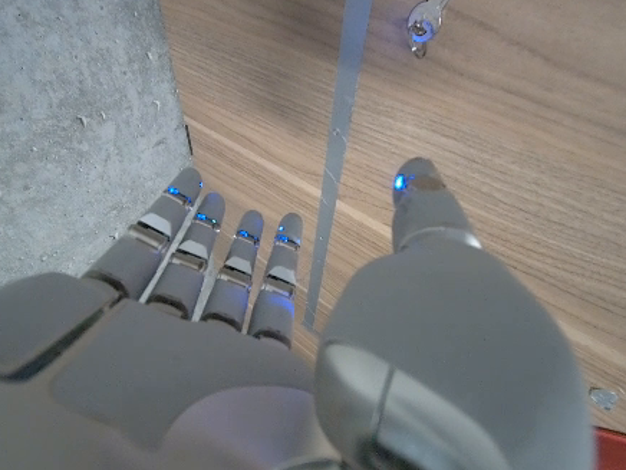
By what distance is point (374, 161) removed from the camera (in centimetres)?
27.6

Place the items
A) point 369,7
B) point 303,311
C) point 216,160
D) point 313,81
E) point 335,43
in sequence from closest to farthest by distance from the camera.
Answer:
point 369,7
point 335,43
point 313,81
point 216,160
point 303,311

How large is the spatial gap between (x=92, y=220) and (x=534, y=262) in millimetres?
435

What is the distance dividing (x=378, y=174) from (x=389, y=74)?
0.075 m

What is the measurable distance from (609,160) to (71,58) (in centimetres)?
39.9

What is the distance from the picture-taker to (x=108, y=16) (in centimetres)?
28.0

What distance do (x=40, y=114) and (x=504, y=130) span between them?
0.368 meters

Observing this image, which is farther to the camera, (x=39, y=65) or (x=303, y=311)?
(x=303, y=311)

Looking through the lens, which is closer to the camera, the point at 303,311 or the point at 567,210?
the point at 567,210

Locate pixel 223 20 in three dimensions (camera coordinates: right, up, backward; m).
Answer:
(-0.081, 0.176, -0.281)

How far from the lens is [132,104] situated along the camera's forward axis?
0.336 m

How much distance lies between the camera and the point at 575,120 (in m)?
0.191

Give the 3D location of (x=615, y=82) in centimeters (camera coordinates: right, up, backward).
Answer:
(14.5, 6.8, -17.5)

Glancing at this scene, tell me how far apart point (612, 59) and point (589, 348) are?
191mm

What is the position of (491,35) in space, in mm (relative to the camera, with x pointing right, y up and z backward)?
(96, 101, -190)

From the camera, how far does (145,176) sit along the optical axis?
39.2 centimetres

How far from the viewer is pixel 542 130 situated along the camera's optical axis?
202 mm

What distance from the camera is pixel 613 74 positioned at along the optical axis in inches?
6.85

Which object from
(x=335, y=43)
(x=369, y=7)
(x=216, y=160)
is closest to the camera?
(x=369, y=7)

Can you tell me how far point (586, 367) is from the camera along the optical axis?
0.272 m

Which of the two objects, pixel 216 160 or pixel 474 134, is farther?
pixel 216 160

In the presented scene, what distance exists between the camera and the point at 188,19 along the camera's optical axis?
0.301m

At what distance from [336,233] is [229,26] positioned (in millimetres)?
209
